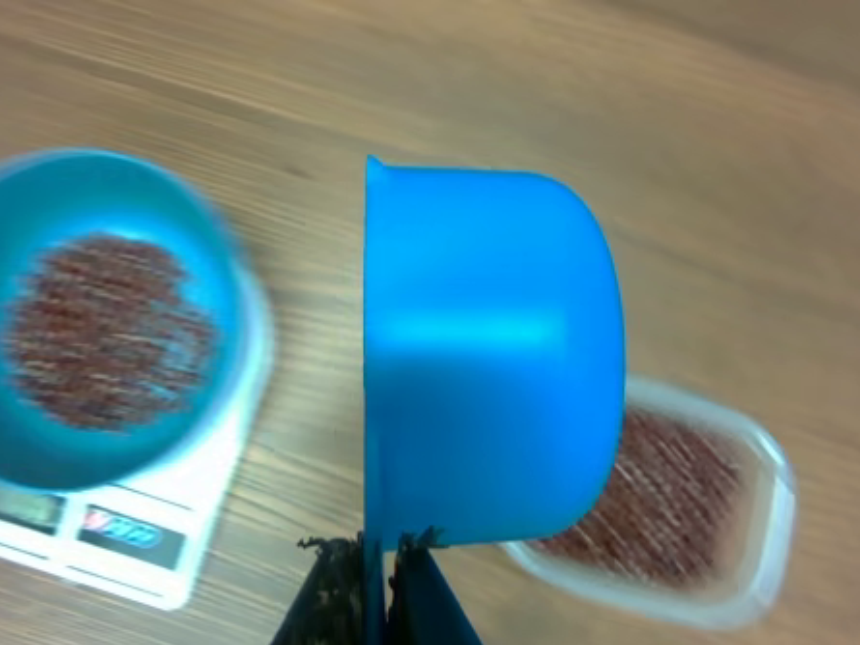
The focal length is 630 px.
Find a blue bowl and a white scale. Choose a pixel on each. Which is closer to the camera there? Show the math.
Blue bowl: at (53, 196), depth ≈ 32.8 cm
White scale: at (116, 537), depth ≈ 36.4 cm
Compare the depths: 32.8 < 36.4
Closer: blue bowl
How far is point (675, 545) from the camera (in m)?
0.36
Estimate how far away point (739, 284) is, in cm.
42.5
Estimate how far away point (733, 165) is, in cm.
43.6
